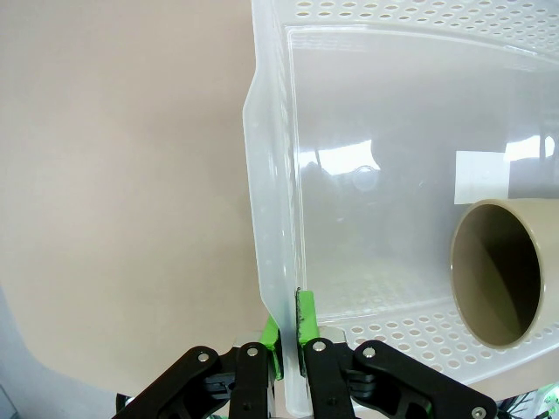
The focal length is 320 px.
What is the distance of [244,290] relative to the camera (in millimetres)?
252

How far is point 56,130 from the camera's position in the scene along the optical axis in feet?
0.780

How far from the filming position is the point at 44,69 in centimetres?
22.3

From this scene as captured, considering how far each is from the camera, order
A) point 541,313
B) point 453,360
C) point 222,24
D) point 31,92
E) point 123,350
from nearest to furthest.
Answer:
point 541,313 < point 453,360 < point 222,24 < point 31,92 < point 123,350

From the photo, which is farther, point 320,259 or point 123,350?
point 123,350

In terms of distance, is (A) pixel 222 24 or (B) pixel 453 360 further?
(A) pixel 222 24

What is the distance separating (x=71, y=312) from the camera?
0.964 ft

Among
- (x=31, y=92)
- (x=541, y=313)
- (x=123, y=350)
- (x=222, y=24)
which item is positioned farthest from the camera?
(x=123, y=350)

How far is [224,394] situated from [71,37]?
0.304 m

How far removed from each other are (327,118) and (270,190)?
113 mm

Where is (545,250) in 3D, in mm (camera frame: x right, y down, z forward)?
(131, 18, 115)

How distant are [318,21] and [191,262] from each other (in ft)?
0.670

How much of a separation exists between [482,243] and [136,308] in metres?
0.300

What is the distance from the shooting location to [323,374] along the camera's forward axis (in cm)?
8.5

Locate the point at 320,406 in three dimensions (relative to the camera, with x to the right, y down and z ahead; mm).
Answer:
(11, 51, 72)

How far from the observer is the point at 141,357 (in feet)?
0.960

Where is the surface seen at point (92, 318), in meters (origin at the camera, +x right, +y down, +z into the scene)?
(-0.204, 0.114, 0.290)

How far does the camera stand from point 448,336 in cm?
18.7

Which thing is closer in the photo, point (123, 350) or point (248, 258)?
point (248, 258)

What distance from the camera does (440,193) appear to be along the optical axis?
0.207 meters

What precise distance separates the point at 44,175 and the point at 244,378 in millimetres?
290

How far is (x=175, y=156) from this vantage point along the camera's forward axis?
23.0cm
